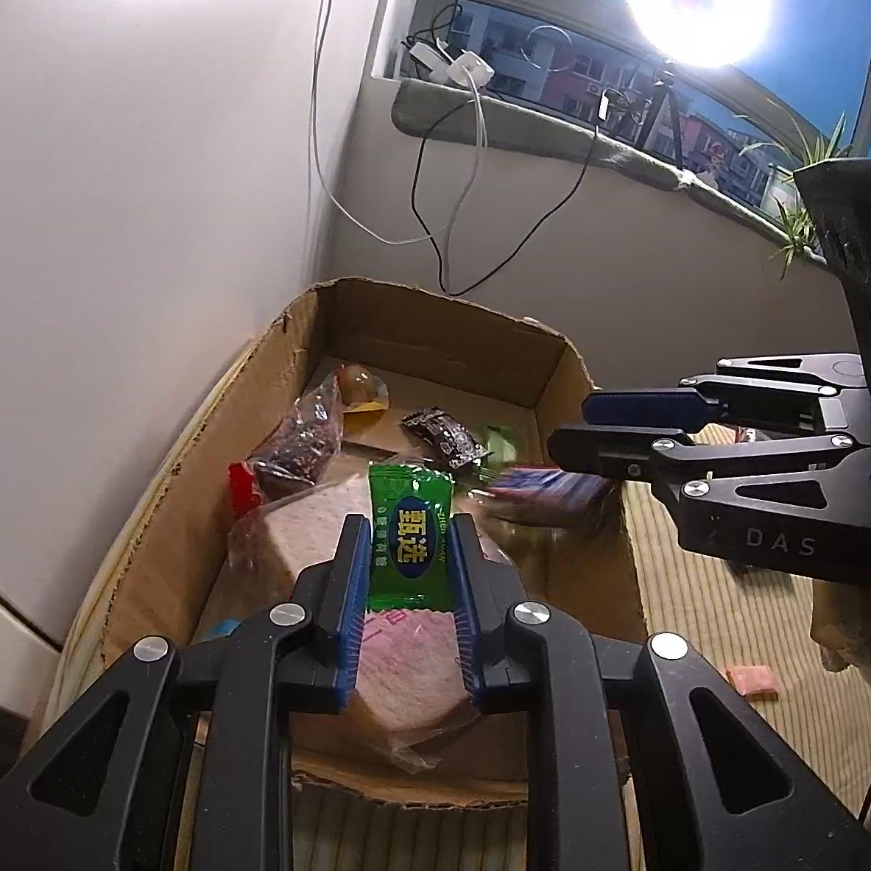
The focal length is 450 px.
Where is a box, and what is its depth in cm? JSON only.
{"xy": [476, 363], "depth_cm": 30.2}
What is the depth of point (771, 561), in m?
0.080
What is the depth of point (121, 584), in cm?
11.1
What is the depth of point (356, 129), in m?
0.527
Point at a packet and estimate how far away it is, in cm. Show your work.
Position in the image: (411, 495)
Endpoints: (410, 464), (410, 608)
Size in the image = 608 - 464 = 144 px
True size ≈ 4.2 cm
Depth = focal length · true size / size in the image = 450 · 4.2 / 144 = 13.1 cm
